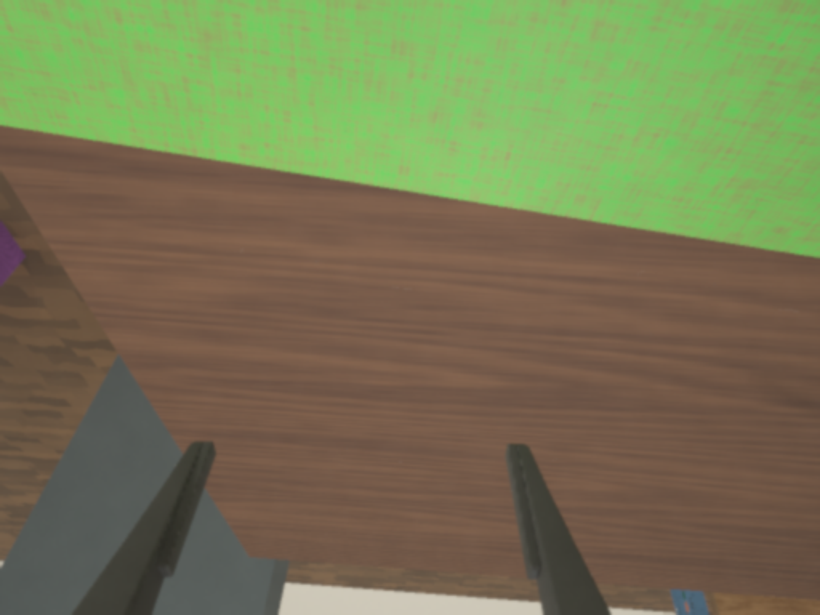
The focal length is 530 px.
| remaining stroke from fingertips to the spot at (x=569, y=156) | 16 centimetres. |
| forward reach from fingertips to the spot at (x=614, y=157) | 16 centimetres. |
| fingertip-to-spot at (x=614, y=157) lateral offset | 11 centimetres to the right. |
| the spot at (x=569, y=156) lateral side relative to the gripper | Right. |
